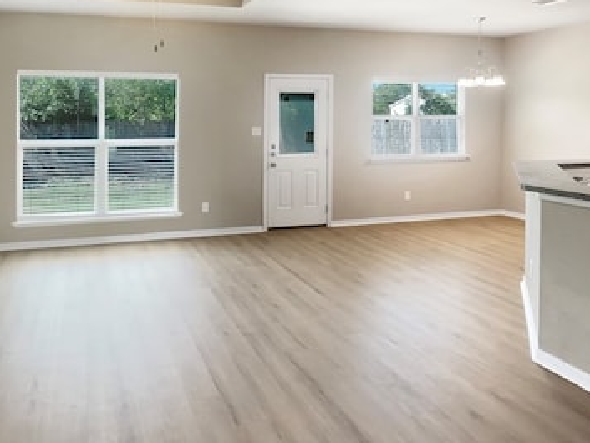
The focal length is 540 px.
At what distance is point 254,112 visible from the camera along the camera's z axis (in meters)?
6.80

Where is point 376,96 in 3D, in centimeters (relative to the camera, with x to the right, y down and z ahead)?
(112, -176, 762)

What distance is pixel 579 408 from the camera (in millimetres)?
2945

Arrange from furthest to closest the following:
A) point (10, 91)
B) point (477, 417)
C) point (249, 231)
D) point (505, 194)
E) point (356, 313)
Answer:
point (505, 194) > point (249, 231) > point (10, 91) > point (356, 313) > point (477, 417)

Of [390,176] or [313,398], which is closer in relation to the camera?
[313,398]

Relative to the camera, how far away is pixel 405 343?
3.67 m

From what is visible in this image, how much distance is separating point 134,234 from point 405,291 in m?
3.30

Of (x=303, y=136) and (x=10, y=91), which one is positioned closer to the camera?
(x=10, y=91)

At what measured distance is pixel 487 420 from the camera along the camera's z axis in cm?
278

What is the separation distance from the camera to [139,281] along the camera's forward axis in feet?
15.8

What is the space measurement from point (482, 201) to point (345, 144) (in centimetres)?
248

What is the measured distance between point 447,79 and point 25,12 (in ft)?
18.6

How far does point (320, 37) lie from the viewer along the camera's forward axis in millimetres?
7053

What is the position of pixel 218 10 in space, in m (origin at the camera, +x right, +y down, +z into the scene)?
(-0.84, -2.30, 5.71)

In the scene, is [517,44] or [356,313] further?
[517,44]

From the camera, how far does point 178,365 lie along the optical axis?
10.6 feet

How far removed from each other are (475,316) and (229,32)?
4.34 m

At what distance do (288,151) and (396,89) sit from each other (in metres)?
1.90

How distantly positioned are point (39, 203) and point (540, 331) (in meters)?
5.10

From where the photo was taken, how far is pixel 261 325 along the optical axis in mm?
3912

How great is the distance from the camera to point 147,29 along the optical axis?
609cm

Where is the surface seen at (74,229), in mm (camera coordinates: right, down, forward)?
(-2555, 93, 6087)

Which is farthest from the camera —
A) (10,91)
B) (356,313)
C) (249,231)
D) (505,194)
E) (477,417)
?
(505,194)
